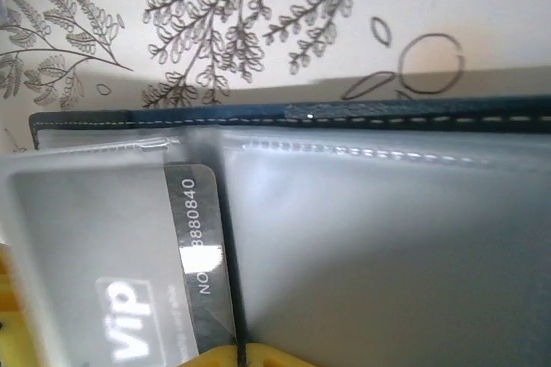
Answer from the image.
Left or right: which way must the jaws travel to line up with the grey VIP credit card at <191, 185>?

Left

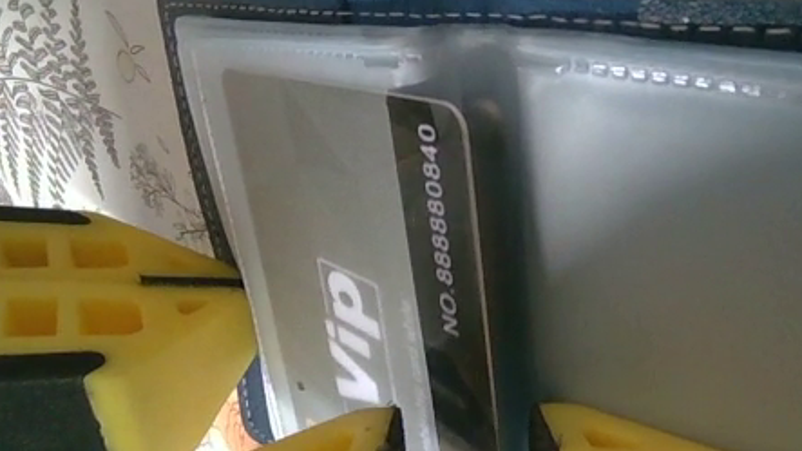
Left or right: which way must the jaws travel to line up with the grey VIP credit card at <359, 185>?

Left

